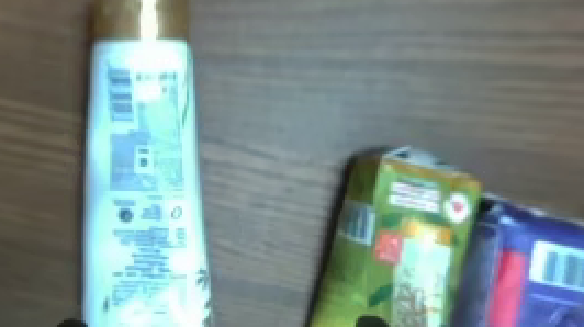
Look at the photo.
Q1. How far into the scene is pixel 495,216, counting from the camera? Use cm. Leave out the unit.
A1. 36.2

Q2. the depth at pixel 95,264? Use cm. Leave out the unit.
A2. 34.9

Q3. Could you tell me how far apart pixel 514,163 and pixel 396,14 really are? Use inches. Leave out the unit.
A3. 4.2

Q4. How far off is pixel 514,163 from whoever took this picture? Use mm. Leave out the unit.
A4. 413

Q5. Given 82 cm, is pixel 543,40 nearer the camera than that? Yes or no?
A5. yes

